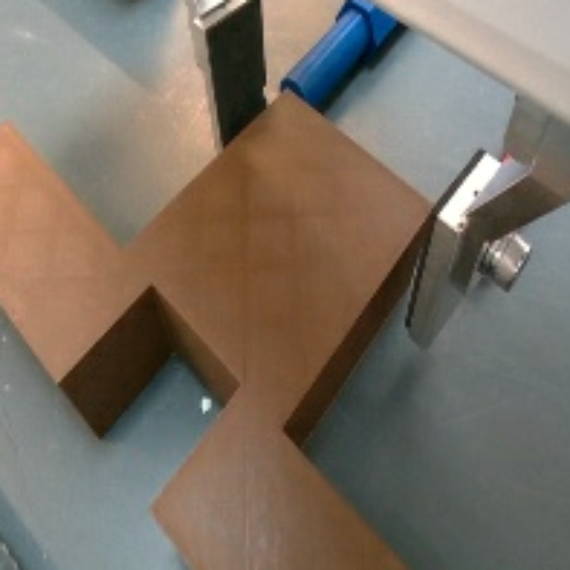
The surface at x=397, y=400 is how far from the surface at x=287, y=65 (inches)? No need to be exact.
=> About 5 inches, straight-line.
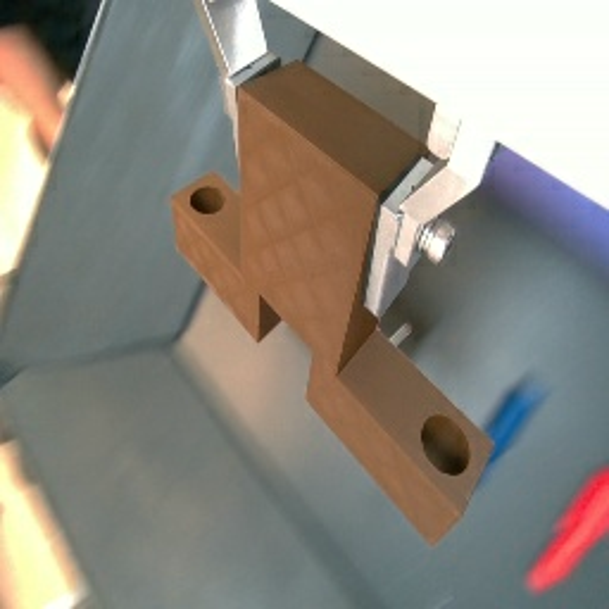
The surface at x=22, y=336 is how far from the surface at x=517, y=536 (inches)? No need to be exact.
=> About 22 inches, straight-line.
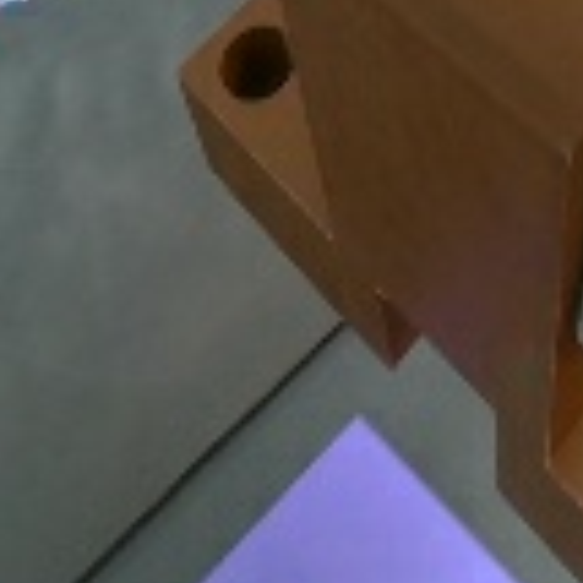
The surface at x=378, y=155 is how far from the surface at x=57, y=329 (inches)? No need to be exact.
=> About 13 inches, straight-line.
